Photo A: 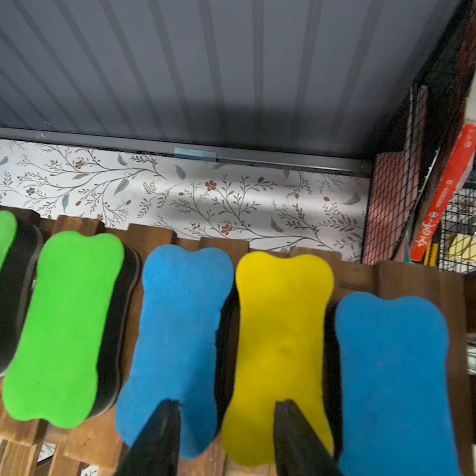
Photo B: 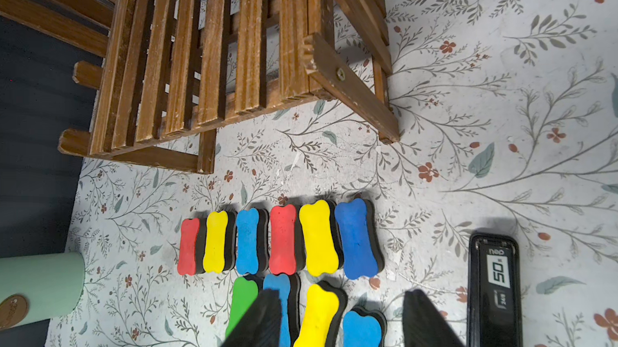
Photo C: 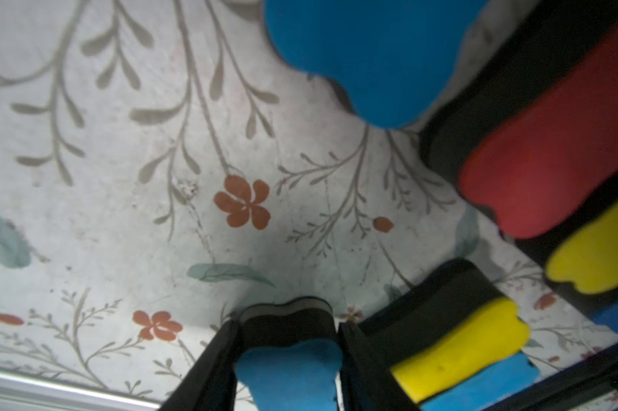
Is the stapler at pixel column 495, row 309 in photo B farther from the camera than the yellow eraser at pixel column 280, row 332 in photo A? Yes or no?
yes
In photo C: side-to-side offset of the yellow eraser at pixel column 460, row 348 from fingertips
6.2 cm to the right
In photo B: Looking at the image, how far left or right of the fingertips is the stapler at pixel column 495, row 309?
10.7 cm to the right
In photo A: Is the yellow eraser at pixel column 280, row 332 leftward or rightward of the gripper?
right
